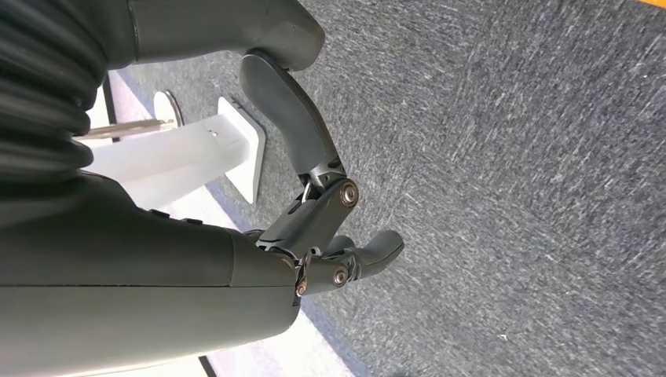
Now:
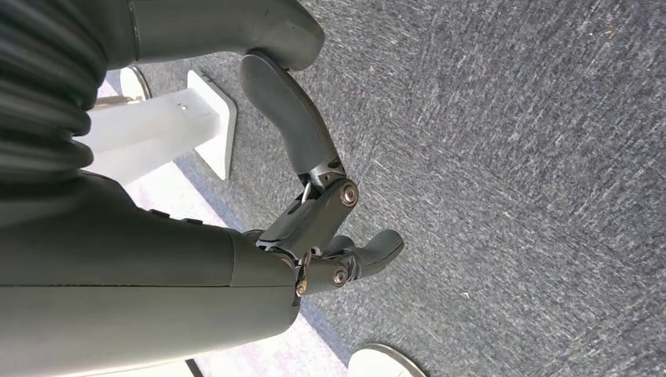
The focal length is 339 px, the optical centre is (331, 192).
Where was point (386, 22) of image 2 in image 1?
[419, 57]
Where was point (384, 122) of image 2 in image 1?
[416, 156]
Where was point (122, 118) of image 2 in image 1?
[156, 144]
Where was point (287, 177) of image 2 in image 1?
hidden
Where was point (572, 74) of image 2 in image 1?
[624, 116]
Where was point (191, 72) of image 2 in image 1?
[221, 99]
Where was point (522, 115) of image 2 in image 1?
[567, 157]
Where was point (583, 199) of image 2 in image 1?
[637, 248]
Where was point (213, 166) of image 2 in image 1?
[240, 189]
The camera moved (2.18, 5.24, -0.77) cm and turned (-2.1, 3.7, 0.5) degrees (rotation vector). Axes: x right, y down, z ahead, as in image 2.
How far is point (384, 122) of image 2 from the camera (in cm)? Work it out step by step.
Same point in image 1: (416, 156)
Lens distortion: small
Corrected for the turn = (416, 156) rotated by (2.1, -3.7, -0.5) degrees = (393, 143)
Disparity in y = 143 - 122 = 21 px
Pixels from centre = 143 - 192 = -49 px
Depth = (focal length * move down - pixels from centre * move ahead) / disparity = (339 * 5.24 - (-49) * (-0.77)) / 21 = (1776.36 - 37.73) / 21 = 1738.63 / 21 = 82.8 cm
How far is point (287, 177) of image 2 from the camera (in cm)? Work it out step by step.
Same point in image 1: hidden, so can't triangulate
Depth: about 117.8 cm
